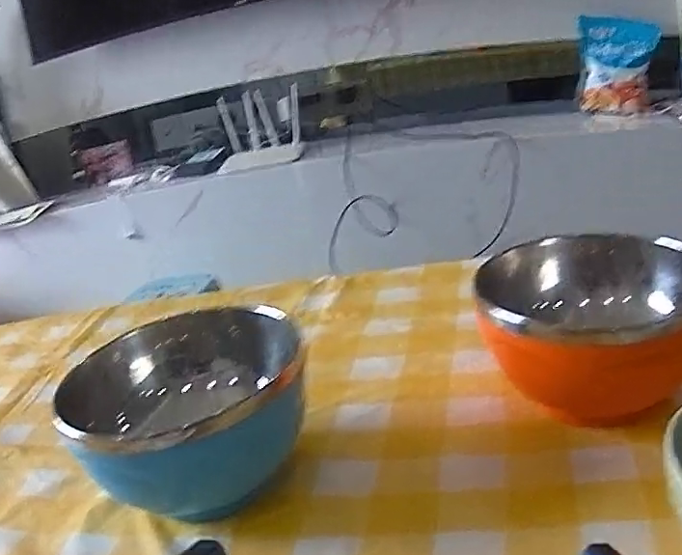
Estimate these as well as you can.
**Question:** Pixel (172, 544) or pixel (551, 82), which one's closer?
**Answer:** pixel (172, 544)

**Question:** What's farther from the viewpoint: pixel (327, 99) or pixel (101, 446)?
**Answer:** pixel (327, 99)

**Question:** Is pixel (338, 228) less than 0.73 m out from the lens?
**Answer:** no

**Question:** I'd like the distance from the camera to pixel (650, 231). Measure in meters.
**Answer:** around 1.46 m

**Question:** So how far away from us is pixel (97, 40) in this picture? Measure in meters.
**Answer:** around 1.65 m

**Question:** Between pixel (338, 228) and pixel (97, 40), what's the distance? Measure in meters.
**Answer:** around 0.77 m

